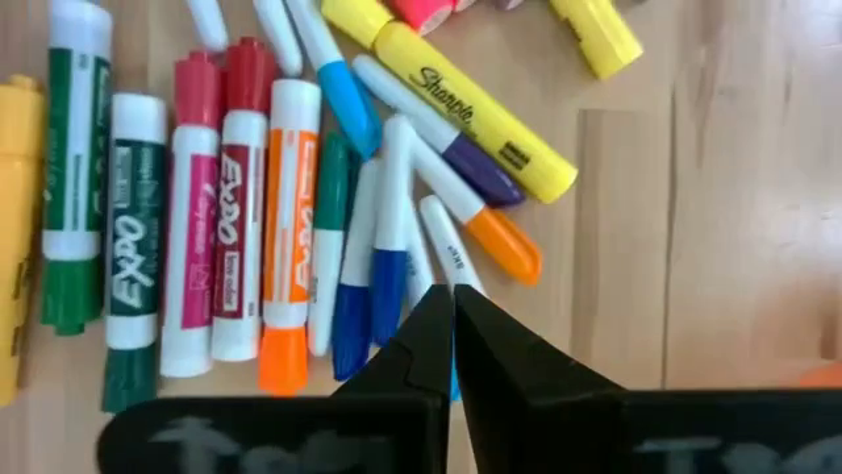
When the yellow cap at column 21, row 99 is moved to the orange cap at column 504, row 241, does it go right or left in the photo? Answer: right
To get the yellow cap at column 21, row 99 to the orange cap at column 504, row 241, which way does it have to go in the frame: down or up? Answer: down
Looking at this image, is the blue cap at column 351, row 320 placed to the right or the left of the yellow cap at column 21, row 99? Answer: right
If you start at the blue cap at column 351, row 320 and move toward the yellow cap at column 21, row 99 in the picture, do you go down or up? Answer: up
